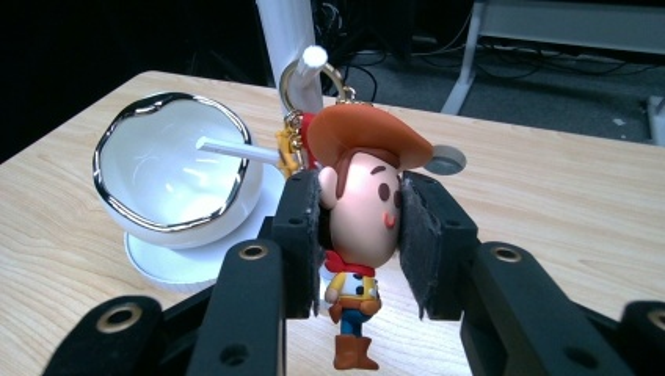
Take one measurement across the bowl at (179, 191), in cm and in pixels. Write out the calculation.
Real size ~ 12.5 cm
Edges: (147, 97), (204, 243)
Size in pixels = sqrt((204 - 147)**2 + (243 - 97)**2) = 157 px
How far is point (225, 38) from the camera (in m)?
1.466
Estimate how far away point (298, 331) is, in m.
0.260
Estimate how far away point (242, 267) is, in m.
0.065
